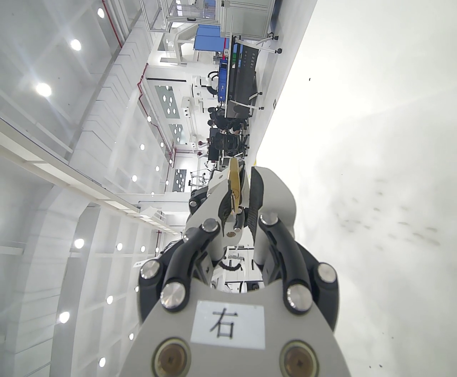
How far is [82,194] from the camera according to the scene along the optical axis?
3.046 meters

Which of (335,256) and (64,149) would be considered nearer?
(335,256)

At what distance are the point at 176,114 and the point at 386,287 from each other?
6.283 m

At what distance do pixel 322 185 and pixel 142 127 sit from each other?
5531 mm

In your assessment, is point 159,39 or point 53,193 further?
point 159,39

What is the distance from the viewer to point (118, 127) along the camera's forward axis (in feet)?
11.805

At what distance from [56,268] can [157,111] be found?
472.3cm

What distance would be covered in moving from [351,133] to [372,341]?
0.768 ft

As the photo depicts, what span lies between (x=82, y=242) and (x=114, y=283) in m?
1.587

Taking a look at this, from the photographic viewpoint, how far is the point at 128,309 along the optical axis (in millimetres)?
4421

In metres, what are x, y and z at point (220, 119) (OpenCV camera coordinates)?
(-0.274, -1.630, 4.635)

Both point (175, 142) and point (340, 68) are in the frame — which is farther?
point (175, 142)

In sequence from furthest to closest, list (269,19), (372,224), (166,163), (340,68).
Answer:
(166,163)
(269,19)
(340,68)
(372,224)

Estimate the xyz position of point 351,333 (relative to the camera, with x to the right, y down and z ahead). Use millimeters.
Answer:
(150, 195, 197)

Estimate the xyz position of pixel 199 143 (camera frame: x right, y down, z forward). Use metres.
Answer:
(-1.131, -1.286, 6.139)

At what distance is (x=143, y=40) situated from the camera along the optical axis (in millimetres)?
3912

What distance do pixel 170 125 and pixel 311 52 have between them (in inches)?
250.50

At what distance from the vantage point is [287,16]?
2053mm

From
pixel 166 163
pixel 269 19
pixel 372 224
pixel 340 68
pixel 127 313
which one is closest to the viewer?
pixel 372 224

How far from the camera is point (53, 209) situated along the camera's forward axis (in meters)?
2.513

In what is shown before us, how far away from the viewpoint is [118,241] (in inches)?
166.59

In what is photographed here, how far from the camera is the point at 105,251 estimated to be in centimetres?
377.4

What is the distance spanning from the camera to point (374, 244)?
171mm
